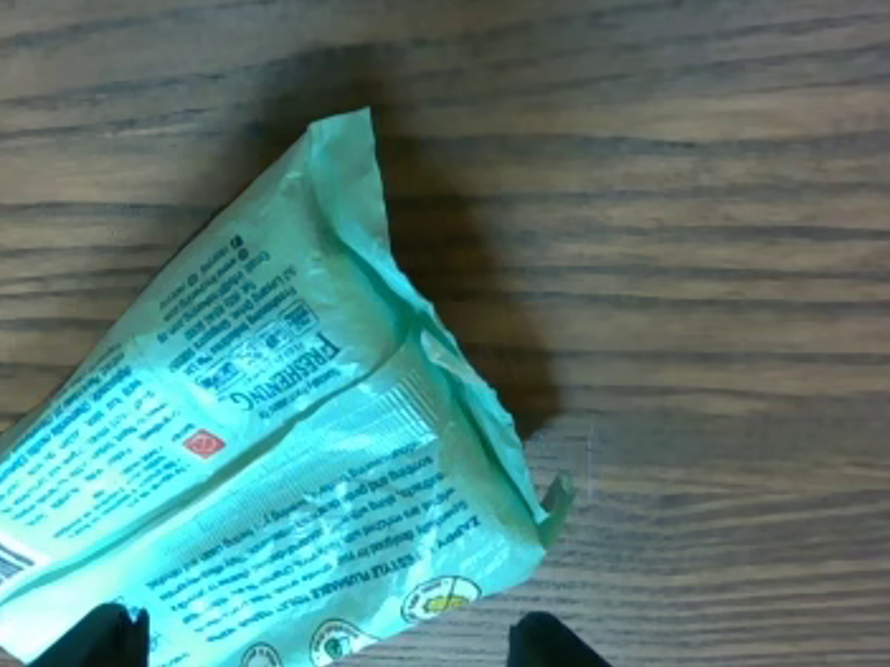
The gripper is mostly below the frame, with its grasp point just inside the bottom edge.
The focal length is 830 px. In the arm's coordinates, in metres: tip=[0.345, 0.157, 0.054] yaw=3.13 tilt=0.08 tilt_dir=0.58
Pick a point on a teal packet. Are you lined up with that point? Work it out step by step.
Teal packet: pixel (239, 467)
Spot straight below the gripper: (347, 486)
Offset right in the picture ≈ -0.017 m
Offset up in the picture ≈ 0.000 m
Picture right, in the arm's axes = (cos(yaw), sin(yaw)) = (cos(3.13), sin(3.13)) = (-1.000, 0.012)
Picture up, in the arm's axes = (-sin(yaw), cos(yaw)) = (-0.012, -1.000)
Move = offset right × picture right + offset up × picture up = -0.017 × (-1.000, 0.012) + 0.000 × (-0.012, -1.000) = (0.017, 0.000) m
Target = tip + move = (0.345, 0.157) + (0.017, 0.000) = (0.362, 0.157) m
Length of the move = √(0.017² + 0.000²) = 0.017 m
Lined up (within 0.02 m)? 0.017 < 0.02, so yes
